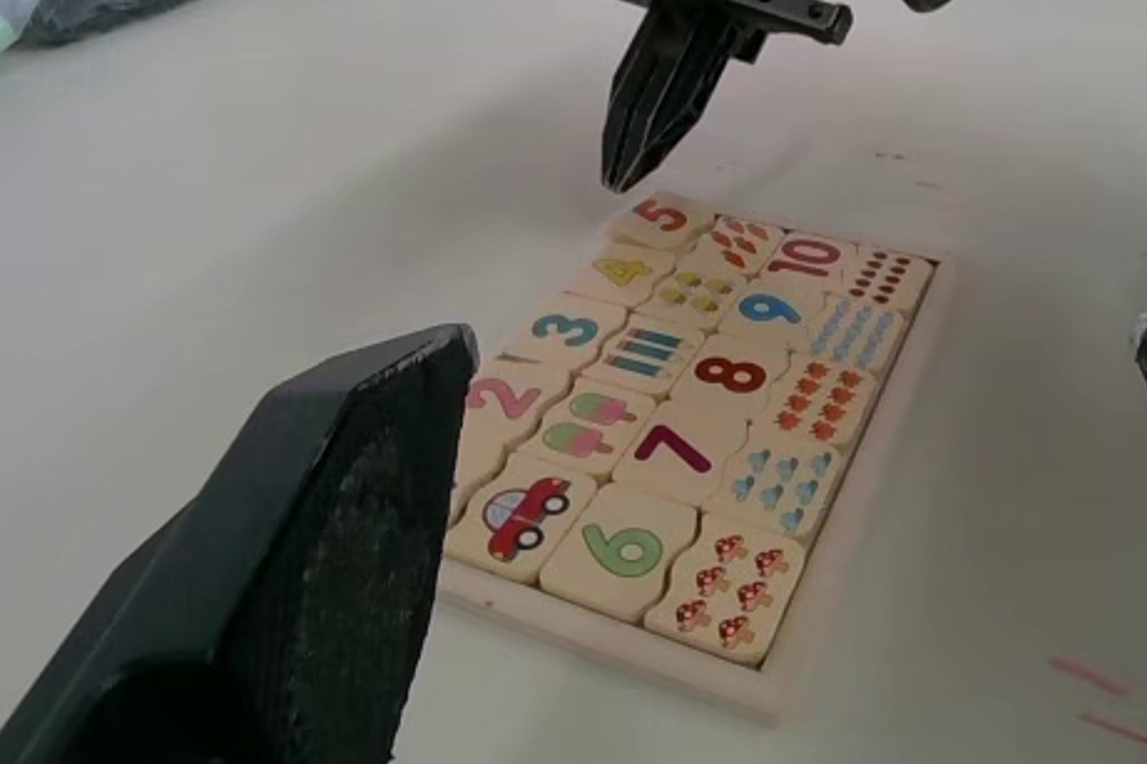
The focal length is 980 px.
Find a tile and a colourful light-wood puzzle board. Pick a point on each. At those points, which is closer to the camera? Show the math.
Tile: at (608, 563), depth ≈ 22.9 cm
Colourful light-wood puzzle board: at (680, 436), depth ≈ 26.7 cm
Compare the depths: 22.9 < 26.7
Closer to the camera: tile
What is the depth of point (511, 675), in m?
0.21
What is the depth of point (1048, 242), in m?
0.37
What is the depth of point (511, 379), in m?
0.29
